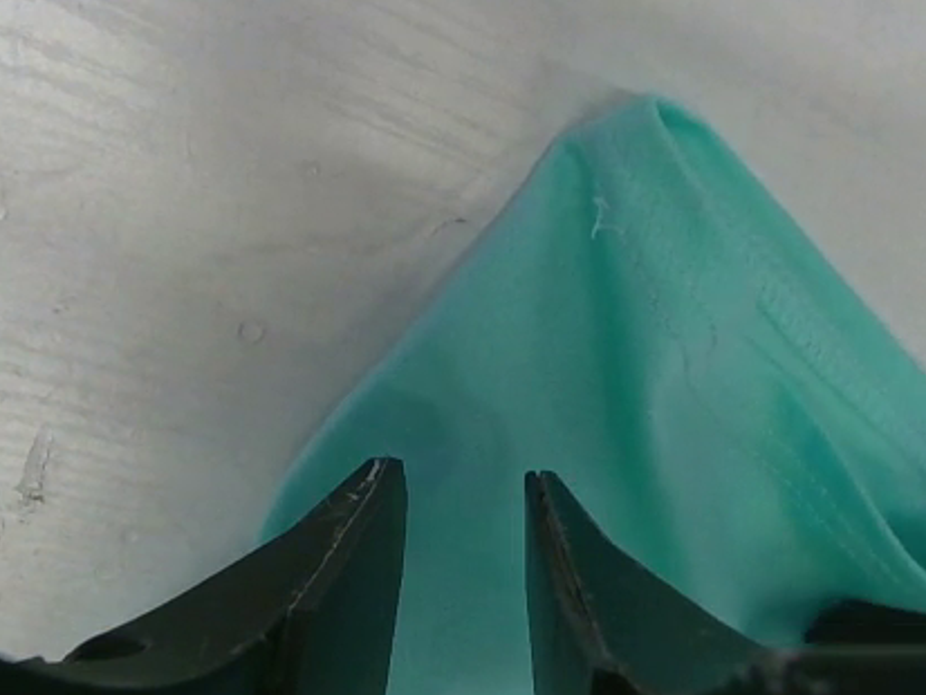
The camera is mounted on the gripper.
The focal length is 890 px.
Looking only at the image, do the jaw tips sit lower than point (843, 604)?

nope

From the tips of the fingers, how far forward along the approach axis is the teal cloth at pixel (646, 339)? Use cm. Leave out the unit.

3.1

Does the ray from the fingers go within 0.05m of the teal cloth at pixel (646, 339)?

yep

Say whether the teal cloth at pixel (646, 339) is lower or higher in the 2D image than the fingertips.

higher

